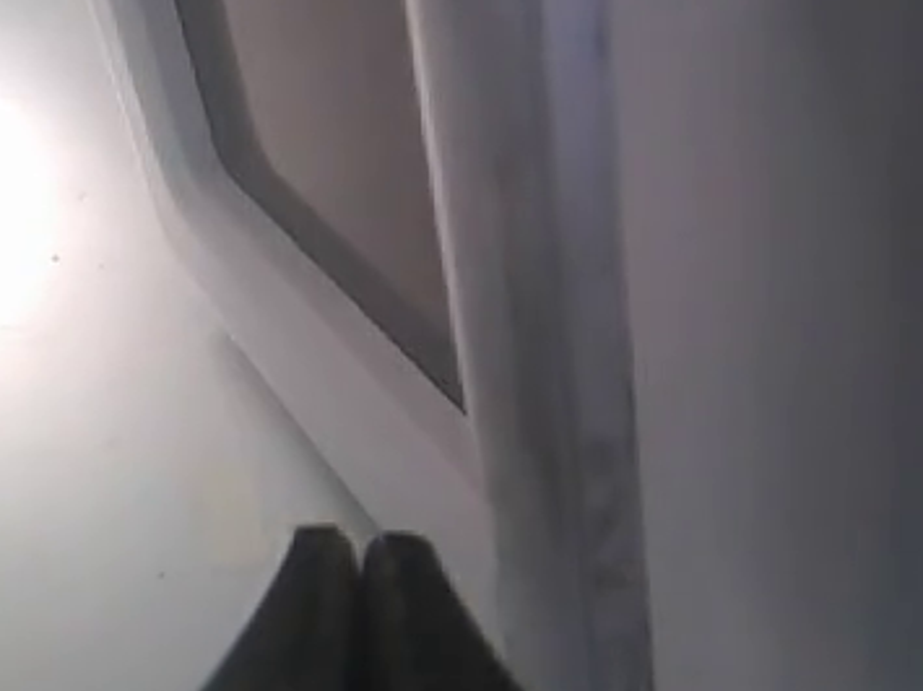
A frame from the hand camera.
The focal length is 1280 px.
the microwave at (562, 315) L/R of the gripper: right
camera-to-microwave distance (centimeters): 13
